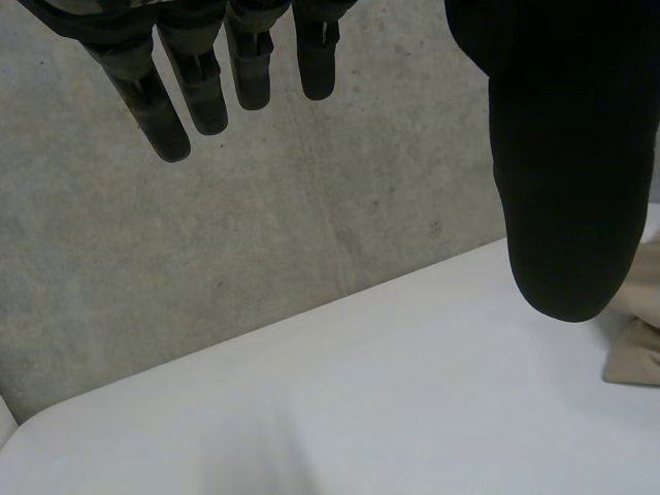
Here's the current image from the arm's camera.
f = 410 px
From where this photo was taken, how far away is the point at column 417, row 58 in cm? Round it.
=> About 71 centimetres from the camera.
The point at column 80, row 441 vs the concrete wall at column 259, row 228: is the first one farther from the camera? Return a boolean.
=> false
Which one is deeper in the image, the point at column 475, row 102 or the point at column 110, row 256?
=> Looks like the point at column 475, row 102.
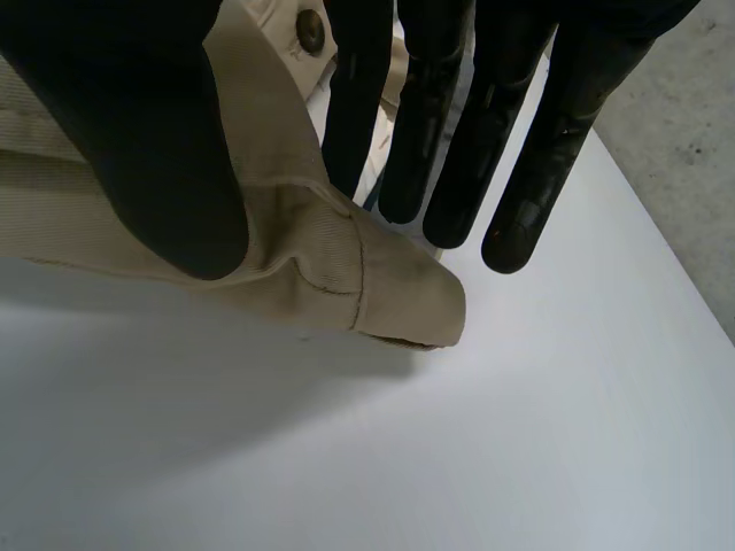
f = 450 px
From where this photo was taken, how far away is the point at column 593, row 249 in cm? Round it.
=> About 42 centimetres from the camera.
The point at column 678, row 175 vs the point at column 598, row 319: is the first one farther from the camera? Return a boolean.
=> true
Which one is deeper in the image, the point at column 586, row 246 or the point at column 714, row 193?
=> Looks like the point at column 714, row 193.
